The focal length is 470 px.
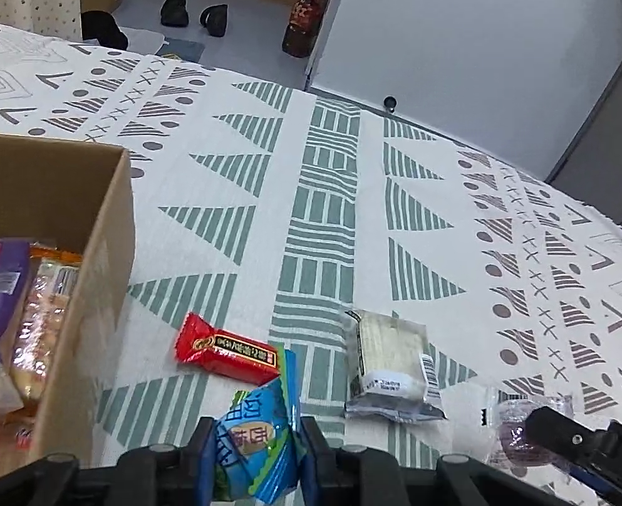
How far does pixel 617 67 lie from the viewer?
125.0cm

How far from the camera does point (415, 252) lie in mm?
401

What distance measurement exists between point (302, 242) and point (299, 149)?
5.46 inches

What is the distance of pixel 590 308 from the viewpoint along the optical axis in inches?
16.77

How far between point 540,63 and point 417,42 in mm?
419

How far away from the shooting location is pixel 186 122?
1.467 feet

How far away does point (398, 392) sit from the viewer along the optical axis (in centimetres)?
26.2

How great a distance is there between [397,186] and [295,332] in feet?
0.721

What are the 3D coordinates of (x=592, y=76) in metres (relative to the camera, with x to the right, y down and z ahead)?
(0.969, -0.630, 1.301)

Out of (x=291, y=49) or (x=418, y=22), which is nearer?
(x=418, y=22)

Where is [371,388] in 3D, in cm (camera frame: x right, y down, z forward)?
(3.6, 7.7, 26.0)

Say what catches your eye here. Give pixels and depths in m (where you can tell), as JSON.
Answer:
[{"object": "purple snack", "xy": [517, 433]}, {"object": "red bar", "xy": [228, 350], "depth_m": 0.260}, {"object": "clear-wrapped pale cake", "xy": [391, 365]}, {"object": "cardboard box", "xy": [113, 248]}, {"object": "blue snack packet", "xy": [259, 443], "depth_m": 0.121}, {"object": "patterned cloth", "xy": [326, 199], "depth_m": 0.419}]

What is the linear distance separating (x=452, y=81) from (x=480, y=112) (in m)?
0.152

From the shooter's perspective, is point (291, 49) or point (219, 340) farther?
point (291, 49)

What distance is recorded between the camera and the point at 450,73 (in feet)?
4.655

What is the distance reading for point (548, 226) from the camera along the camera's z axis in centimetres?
49.5

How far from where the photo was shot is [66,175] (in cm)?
22.6

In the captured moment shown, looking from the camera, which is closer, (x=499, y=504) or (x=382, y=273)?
(x=499, y=504)
